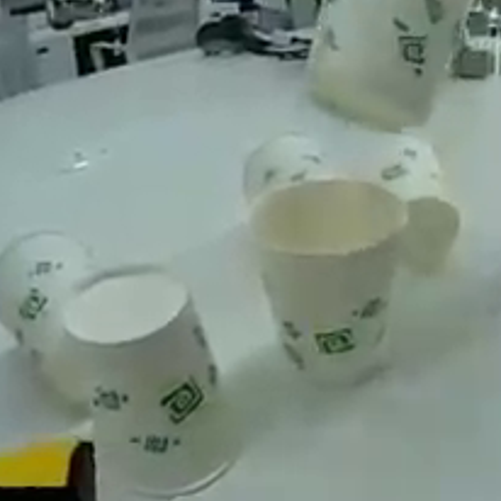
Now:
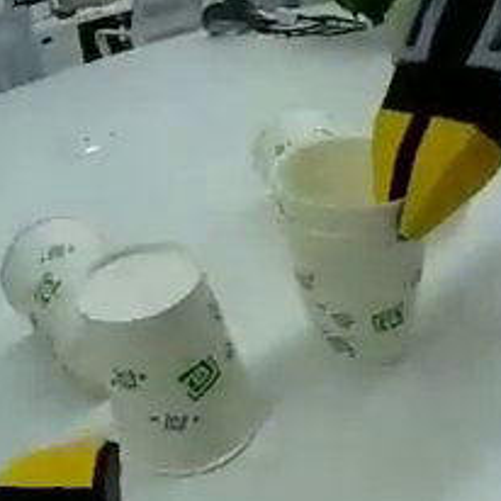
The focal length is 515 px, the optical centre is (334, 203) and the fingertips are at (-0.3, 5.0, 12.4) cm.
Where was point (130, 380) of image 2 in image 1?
[112, 401]
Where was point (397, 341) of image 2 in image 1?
[378, 364]
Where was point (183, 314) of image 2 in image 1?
[168, 338]
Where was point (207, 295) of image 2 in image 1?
[193, 319]
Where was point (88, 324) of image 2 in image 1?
[74, 343]
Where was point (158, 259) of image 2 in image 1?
[145, 282]
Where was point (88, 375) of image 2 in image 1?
[72, 393]
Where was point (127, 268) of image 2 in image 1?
[115, 290]
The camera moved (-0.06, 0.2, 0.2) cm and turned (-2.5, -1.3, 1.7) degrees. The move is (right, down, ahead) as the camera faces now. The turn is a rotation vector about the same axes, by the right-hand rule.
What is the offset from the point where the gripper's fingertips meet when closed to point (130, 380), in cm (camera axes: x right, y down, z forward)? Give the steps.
Match in image 1: (112, 401)
Lens distortion: too large to triangulate
Depth by eye ≈ 17.7 cm
Right of the camera ≈ -7.8 cm
Down from the camera ≈ 6.7 cm
Offset = (right, down, depth) - fingertips = (-7.8, 6.7, 17.7) - (-0.3, 5.0, 12.4) = (-7.5, 1.7, 5.3) cm
Would the fingertips close on that exact spot? no
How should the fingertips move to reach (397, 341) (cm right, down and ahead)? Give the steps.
Match in image 1: (378, 364)
Lens distortion: small
Without the rotation = (378, 364) rotated by (2.5, 1.3, -1.7) degrees = (394, 338)
Disparity in x = 394 - 397 = -3 px, too small to triangulate
Depth by eye ≈ 24.3 cm
Right of the camera ≈ 3.1 cm
Down from the camera ≈ 6.7 cm
Offset = (right, down, depth) - fingertips = (3.1, 6.7, 24.3) - (-0.3, 5.0, 12.4) = (3.4, 1.7, 11.9) cm
Would the fingertips close on that exact spot? no
